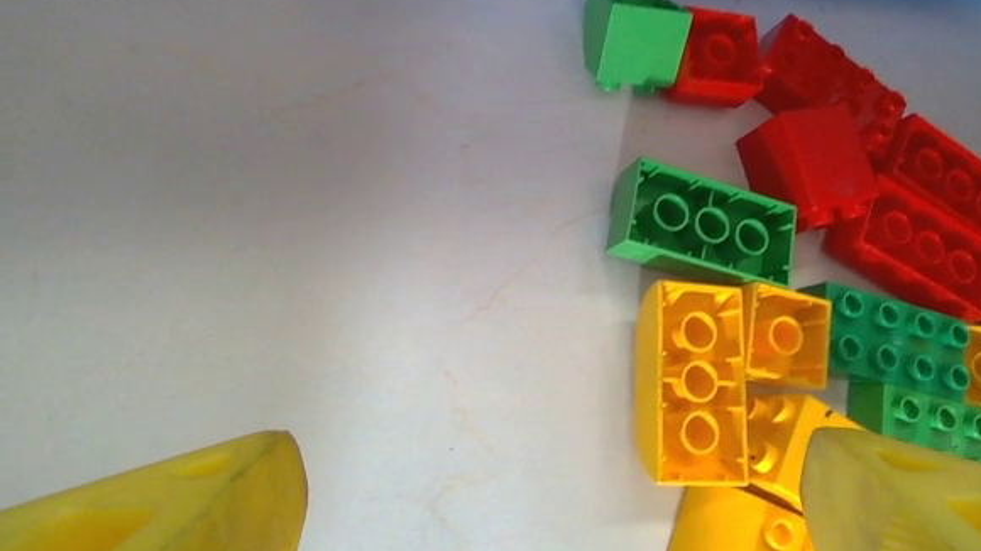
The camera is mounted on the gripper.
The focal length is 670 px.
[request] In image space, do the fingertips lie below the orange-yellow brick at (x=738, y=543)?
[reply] no
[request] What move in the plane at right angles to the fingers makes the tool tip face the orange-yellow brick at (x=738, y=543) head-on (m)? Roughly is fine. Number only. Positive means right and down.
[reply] +0.06, +0.11
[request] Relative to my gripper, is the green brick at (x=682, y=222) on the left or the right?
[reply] right
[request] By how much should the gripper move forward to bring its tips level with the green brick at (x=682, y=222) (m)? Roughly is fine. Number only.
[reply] 0.14
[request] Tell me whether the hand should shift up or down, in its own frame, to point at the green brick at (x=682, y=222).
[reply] down
